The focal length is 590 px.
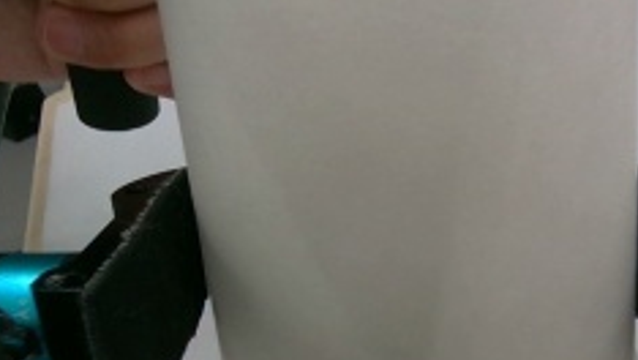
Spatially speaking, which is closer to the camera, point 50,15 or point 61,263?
point 61,263

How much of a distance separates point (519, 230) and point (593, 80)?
0.069ft

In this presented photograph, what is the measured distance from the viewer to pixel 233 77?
0.252ft

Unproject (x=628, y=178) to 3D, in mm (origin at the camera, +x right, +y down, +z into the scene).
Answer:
(45, 0, 83)

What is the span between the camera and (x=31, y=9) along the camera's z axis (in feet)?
0.600

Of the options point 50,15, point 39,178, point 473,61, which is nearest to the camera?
point 473,61

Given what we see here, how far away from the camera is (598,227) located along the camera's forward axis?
7.9 cm

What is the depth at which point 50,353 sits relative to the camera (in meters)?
0.075

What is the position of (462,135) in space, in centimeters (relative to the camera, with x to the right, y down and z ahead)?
(1.7, -0.5, 7.1)

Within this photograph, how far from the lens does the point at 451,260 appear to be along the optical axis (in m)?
0.073

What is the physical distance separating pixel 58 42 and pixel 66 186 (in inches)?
8.19

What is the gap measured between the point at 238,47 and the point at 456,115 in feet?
0.091

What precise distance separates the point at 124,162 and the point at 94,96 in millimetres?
196

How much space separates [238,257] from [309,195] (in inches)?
0.67

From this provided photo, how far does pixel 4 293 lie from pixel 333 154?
5.0 centimetres

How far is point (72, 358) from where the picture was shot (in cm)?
7.4

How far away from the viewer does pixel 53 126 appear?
44.1 cm

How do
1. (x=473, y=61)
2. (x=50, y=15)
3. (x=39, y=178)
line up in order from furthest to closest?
(x=39, y=178) > (x=50, y=15) > (x=473, y=61)

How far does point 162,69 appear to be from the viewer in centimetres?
17.4

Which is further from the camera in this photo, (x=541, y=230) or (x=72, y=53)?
(x=72, y=53)

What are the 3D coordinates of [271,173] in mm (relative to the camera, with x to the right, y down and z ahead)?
(-6, -1, 77)

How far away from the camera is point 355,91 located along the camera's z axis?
71mm
